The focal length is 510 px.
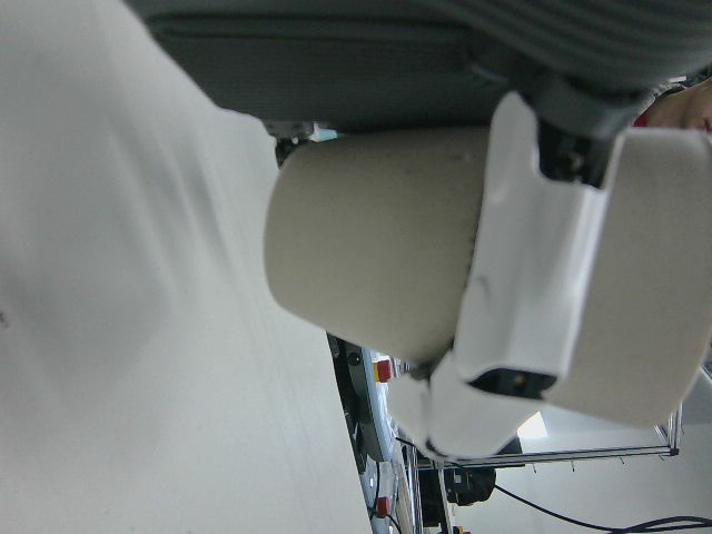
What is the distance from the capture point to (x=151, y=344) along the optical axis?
234 mm

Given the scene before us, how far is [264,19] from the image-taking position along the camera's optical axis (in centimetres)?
7.4

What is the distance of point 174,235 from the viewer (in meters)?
0.263

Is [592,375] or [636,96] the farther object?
[592,375]

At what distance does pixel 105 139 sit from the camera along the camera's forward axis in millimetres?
219

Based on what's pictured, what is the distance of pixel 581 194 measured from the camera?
0.073 m

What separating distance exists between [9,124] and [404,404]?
15.9 cm

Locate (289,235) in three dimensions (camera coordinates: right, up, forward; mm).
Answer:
(-15, 7, 115)

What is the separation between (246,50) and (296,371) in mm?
361

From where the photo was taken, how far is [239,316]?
1.070ft

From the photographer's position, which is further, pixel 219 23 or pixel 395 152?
pixel 395 152

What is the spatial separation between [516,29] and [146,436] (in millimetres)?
219

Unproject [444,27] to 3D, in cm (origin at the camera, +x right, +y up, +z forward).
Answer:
(1.2, 3.3, 7.1)

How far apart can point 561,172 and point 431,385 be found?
0.050 metres

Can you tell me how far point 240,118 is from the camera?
36.8cm

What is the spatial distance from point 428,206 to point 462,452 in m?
0.049

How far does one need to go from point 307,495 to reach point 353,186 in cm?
36.2

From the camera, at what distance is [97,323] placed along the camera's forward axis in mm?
201

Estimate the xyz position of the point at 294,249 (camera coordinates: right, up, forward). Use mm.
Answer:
(-14, 3, 115)

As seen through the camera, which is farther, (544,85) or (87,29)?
(87,29)

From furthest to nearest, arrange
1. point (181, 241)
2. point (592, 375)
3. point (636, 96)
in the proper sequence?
point (181, 241)
point (592, 375)
point (636, 96)

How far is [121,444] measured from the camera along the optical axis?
0.676ft

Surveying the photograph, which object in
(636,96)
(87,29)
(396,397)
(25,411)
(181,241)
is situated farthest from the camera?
(181,241)
